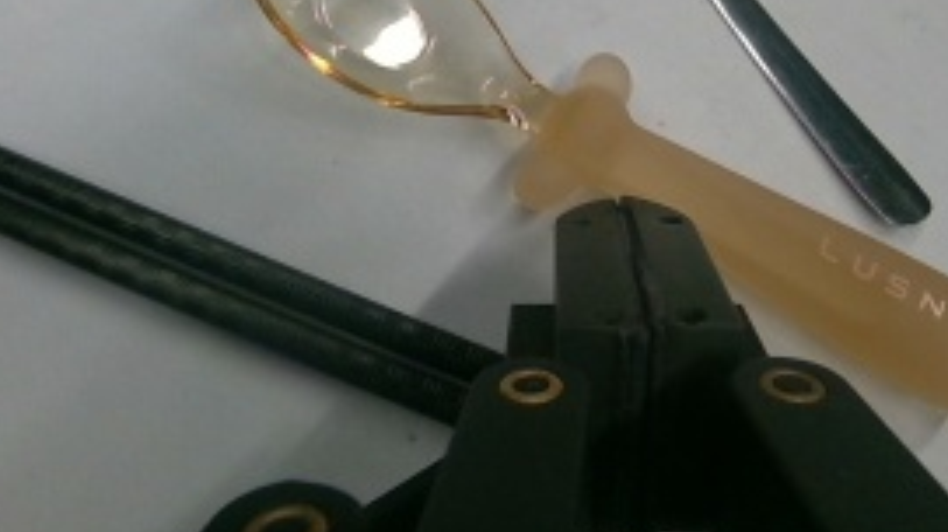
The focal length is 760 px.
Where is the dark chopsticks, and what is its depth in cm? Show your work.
Pixel: (124, 257)
Edges: (124, 283), (154, 212)
Apparent span = sqrt((154 - 124)^2 + (283 - 212)^2) = 77 px
True span: about 1.0 cm
Depth = focal length * true span / apparent span = 760 * 1.0 / 77 = 9.9 cm
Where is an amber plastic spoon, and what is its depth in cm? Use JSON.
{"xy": [596, 124], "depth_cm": 11.2}
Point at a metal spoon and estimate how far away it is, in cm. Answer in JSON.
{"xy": [753, 19], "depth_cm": 14.1}
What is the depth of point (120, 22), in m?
0.12
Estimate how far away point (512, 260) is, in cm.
11.4
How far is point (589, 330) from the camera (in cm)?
7.5
